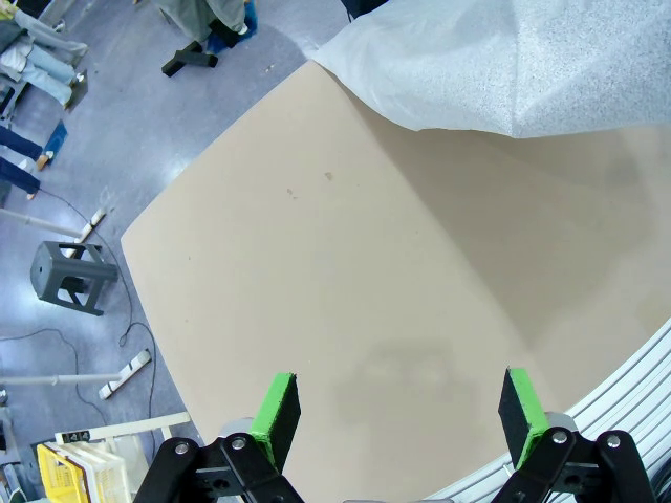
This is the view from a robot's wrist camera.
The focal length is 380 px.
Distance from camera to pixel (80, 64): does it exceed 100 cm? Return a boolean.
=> True
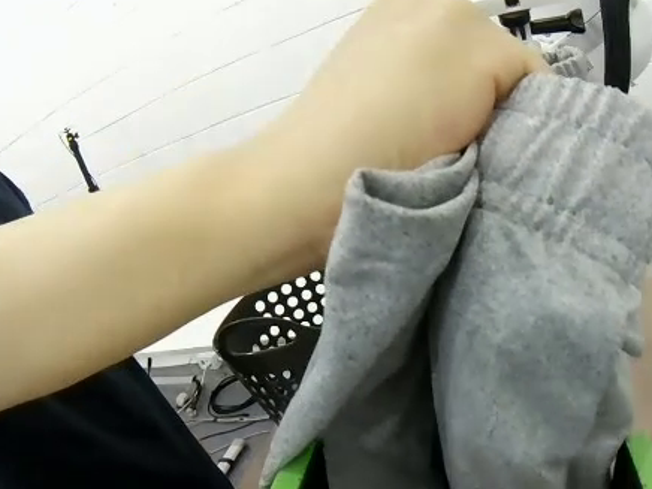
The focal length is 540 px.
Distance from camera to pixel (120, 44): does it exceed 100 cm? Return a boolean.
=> True
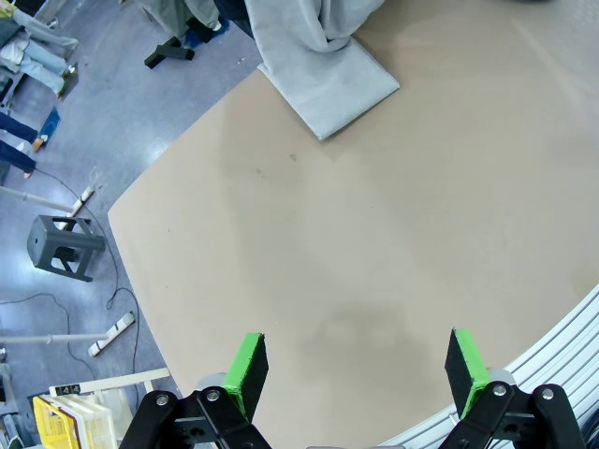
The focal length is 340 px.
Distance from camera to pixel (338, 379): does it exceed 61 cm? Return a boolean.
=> False
